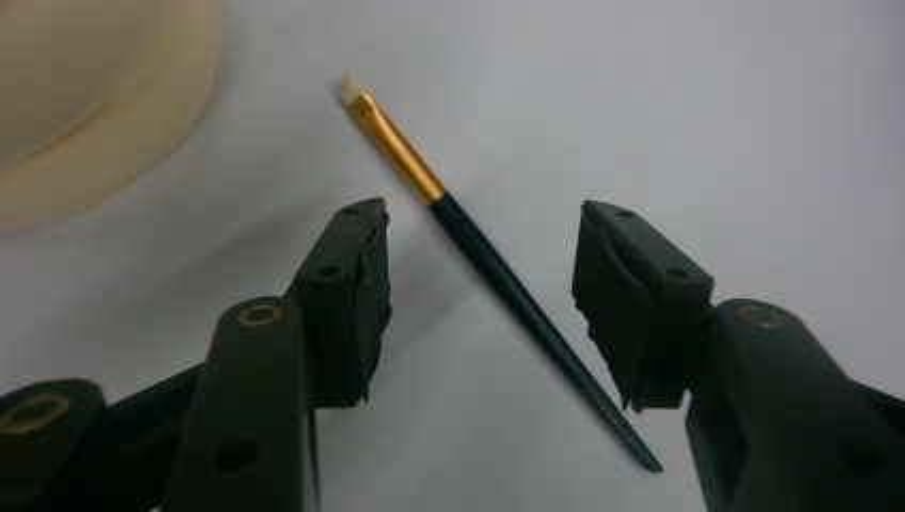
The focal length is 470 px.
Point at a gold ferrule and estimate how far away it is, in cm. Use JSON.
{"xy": [368, 116], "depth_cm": 13.0}
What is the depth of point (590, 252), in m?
0.10
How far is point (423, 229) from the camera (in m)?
0.13
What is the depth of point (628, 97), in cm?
15.3
